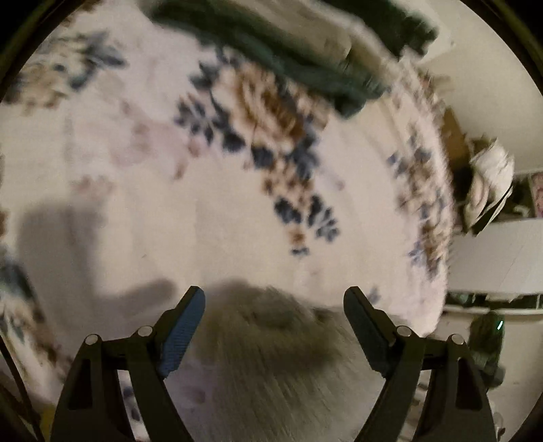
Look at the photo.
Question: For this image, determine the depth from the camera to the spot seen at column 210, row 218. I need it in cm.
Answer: 14.6 centimeters.

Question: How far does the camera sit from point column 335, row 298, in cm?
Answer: 20.9 centimeters.

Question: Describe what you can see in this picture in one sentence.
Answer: Two dark gripper fingers are at a bunched-up piece of dark greyish fabric over a pale cloth with a blue and brown floral pattern, with folded fabric in dark green and beige at the top.

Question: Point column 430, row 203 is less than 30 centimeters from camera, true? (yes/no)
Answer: No.

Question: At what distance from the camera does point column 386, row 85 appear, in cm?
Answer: 20.1 centimeters.

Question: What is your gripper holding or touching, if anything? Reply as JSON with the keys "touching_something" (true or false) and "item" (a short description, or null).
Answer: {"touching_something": true, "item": "bunched-up dark greyish fabric"}

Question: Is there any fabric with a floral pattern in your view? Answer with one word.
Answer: Yes

